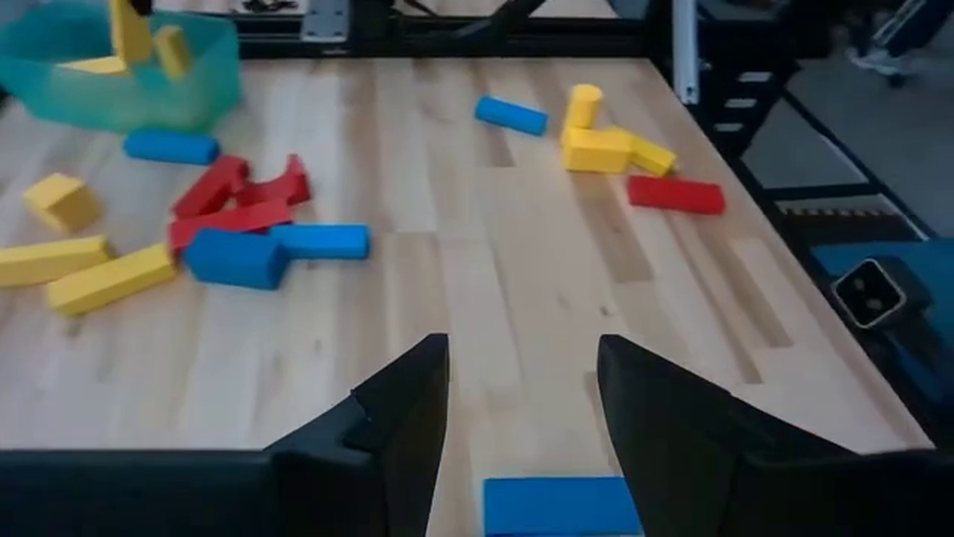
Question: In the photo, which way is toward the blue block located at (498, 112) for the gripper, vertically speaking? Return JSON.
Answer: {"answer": "up"}

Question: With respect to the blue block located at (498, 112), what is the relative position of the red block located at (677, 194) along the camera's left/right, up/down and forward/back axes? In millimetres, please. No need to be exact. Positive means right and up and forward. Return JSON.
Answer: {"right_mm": 167, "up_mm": -96, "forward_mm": -58}

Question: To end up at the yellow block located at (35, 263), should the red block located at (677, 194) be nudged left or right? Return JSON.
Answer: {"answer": "left"}

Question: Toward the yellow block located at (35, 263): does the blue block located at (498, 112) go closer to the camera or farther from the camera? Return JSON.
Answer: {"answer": "closer"}

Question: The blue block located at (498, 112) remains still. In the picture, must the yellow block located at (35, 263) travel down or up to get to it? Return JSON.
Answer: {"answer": "up"}

